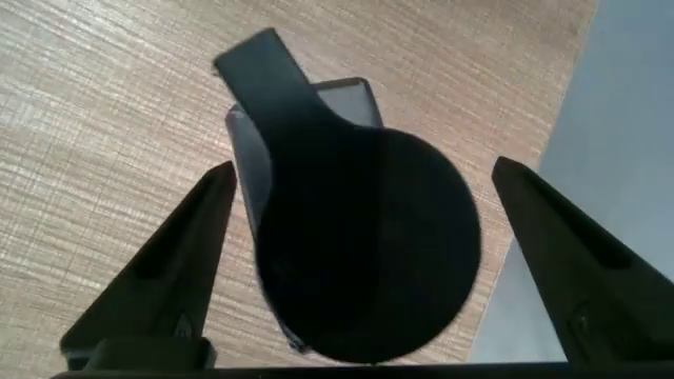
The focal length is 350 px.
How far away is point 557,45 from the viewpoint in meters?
0.213

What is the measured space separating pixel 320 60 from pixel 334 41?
0.043ft

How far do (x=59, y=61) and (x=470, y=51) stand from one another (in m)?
0.212

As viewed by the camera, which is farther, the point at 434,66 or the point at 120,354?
the point at 434,66

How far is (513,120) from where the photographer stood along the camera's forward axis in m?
0.208

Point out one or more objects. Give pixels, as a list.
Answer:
- round black cap (358, 253)

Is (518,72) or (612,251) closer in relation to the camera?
(612,251)

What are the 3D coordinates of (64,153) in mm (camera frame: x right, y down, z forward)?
(-127, -16, 162)

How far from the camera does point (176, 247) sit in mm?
84

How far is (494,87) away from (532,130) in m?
0.035

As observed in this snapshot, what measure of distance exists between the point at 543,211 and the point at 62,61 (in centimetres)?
20.6

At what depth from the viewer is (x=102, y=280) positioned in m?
0.165

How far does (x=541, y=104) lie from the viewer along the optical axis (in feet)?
0.693

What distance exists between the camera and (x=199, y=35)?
6.84 inches

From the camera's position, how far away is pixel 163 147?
0.170 metres

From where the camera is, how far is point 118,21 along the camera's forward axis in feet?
0.546

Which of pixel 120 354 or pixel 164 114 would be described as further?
pixel 164 114

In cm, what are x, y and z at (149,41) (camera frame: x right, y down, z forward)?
(-9.1, -7.1, 16.9)
